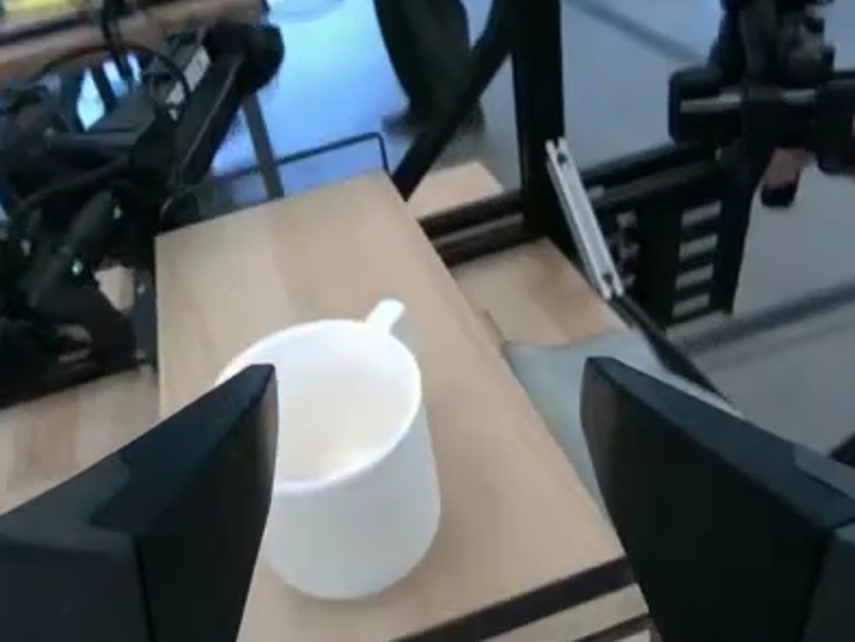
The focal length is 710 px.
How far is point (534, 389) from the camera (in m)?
0.538
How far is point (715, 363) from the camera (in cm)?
155.1
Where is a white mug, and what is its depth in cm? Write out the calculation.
Pixel: (335, 447)
Opposite edges: (307, 324), (377, 592)
Size in the image = √((377 - 307)² + (592 - 324)²) = 277 px
Real size ≈ 11.2 cm
Distance = focal length · real size / size in the image = 710 · 11.2 / 277 = 28.7 cm
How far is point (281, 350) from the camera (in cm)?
29.6
